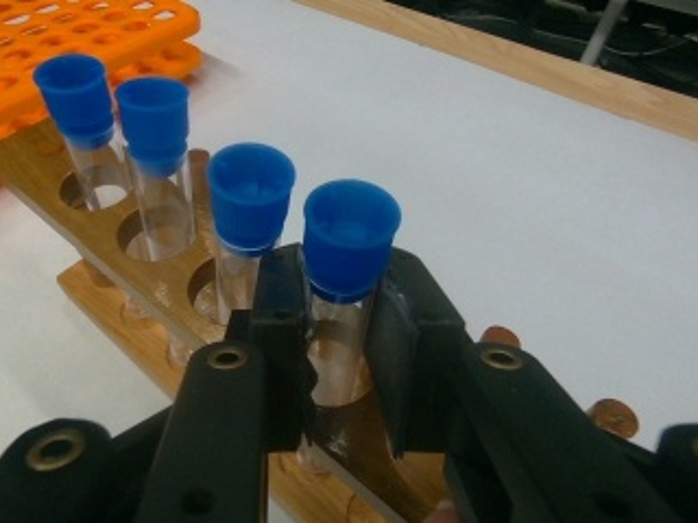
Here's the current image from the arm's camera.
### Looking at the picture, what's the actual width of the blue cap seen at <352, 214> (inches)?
~0.5 inches.

